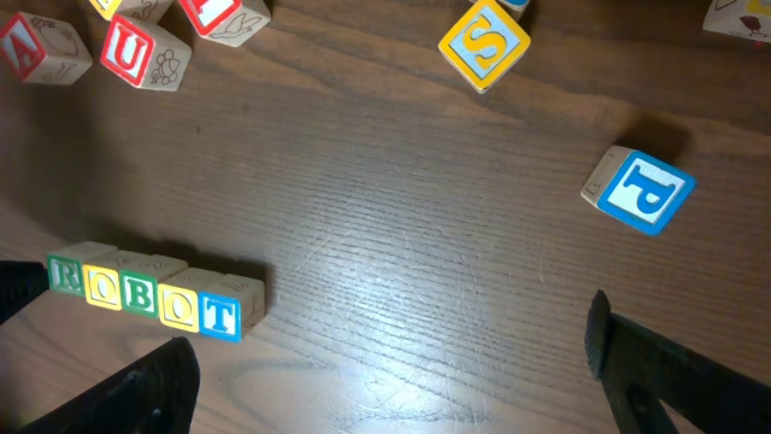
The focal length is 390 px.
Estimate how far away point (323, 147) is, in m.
0.231
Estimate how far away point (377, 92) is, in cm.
21.6
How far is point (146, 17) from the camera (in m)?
0.226
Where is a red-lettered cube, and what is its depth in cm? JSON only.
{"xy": [146, 54], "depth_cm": 21.0}
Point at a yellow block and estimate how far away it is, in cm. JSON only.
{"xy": [103, 281], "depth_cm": 25.9}
